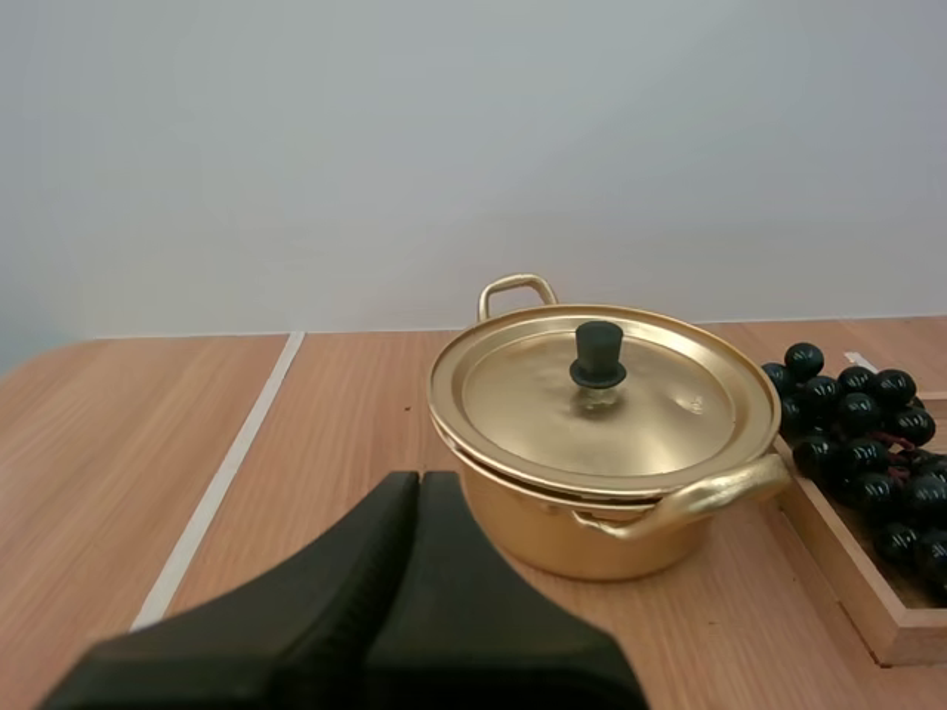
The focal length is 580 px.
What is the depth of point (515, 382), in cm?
29.1
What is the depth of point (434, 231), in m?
0.456
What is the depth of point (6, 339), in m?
0.494
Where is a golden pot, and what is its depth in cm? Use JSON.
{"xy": [602, 428], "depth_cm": 25.5}
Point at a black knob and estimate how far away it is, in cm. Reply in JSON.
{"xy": [597, 370], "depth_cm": 27.8}
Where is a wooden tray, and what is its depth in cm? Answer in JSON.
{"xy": [898, 621], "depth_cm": 22.3}
